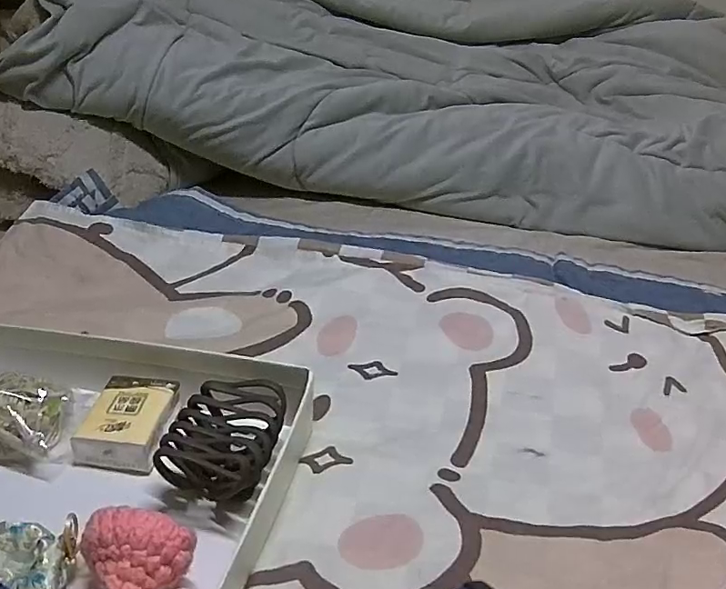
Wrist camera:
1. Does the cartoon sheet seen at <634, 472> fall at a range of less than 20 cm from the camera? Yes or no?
No
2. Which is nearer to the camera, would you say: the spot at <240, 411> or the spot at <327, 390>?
spot at <240, 411>
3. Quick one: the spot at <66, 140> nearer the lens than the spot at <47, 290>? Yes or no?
No
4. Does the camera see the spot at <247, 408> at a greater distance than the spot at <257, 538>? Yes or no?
Yes
